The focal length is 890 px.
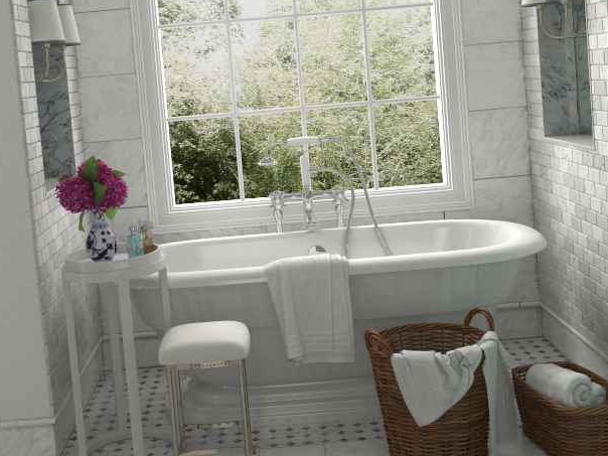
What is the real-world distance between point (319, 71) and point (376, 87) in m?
0.67

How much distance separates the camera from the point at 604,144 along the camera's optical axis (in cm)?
397

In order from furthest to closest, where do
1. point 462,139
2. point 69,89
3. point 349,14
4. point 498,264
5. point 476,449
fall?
point 349,14 > point 462,139 > point 69,89 > point 498,264 > point 476,449

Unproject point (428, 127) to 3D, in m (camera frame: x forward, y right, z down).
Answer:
(10.14, 1.40, -1.14)

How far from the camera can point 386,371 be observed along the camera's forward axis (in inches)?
154

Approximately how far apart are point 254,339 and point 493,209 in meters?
1.72

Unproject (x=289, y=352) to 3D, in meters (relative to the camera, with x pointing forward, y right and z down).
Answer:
(3.90, -0.07, 0.53)

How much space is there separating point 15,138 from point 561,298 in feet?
9.49

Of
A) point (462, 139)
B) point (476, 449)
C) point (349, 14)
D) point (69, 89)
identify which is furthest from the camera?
point (349, 14)

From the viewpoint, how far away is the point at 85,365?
4.61 meters

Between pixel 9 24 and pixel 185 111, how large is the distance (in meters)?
6.35

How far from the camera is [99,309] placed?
5078 millimetres

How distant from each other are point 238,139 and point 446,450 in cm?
213

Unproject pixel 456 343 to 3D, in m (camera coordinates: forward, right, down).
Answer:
(3.95, 0.65, 0.49)

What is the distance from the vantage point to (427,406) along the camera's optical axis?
3.51 meters

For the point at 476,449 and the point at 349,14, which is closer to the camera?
the point at 476,449

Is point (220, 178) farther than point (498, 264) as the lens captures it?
Yes

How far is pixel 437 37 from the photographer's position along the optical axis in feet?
16.2

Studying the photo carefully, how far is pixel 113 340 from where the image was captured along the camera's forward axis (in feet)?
13.5

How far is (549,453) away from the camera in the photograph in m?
3.79

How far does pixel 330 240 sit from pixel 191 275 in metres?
1.04

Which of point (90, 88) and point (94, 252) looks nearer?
point (94, 252)

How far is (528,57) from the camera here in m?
4.88
